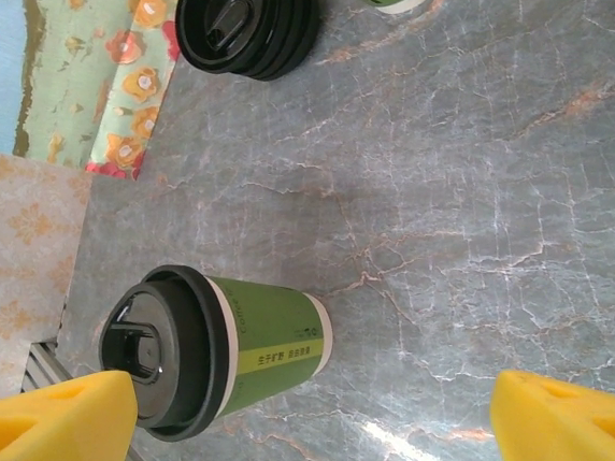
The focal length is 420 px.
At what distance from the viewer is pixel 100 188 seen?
538mm

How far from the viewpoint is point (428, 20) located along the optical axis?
26.5 cm

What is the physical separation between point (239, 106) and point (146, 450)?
13.42 inches

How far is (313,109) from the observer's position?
12.56 inches

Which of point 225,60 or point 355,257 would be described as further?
point 225,60

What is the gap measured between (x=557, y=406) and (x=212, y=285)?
17.0cm

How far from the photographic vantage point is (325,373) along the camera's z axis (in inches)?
11.22

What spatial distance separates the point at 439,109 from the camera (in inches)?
9.99

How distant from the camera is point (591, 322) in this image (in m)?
0.19

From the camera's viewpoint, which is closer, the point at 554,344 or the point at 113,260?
the point at 554,344

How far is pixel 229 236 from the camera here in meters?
0.36

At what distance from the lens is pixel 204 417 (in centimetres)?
19.2

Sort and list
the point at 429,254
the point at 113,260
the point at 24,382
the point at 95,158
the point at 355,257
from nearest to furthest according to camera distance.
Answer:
the point at 429,254 → the point at 355,257 → the point at 95,158 → the point at 113,260 → the point at 24,382

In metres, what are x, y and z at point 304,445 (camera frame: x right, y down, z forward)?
(-0.002, 0.148, 0.288)

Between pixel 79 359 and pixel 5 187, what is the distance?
25.1 cm

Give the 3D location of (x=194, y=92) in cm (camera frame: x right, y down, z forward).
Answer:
(-11.5, -14.0, 42.6)

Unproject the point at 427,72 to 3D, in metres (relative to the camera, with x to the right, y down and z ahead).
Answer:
(0.075, -0.099, 0.261)

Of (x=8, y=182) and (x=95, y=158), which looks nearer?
(x=95, y=158)

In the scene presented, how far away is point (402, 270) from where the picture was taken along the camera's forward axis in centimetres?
25.7

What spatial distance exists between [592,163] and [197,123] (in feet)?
1.10

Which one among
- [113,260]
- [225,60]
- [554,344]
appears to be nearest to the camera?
[554,344]

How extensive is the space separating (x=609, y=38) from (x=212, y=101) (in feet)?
1.03

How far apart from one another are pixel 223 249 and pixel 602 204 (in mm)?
276
